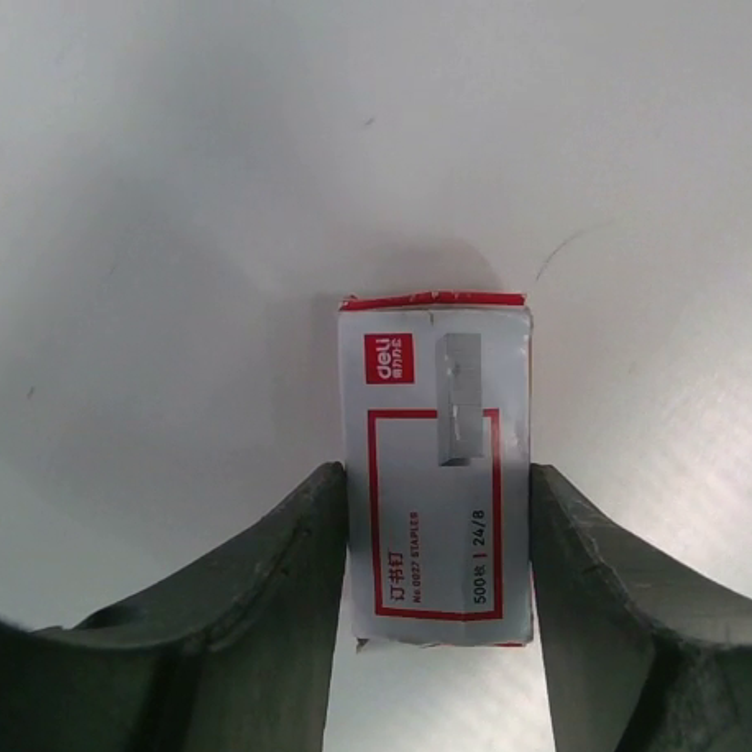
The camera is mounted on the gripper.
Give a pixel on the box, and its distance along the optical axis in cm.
(435, 468), 13.8 cm
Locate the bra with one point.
Bra not found
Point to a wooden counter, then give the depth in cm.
Not in this picture
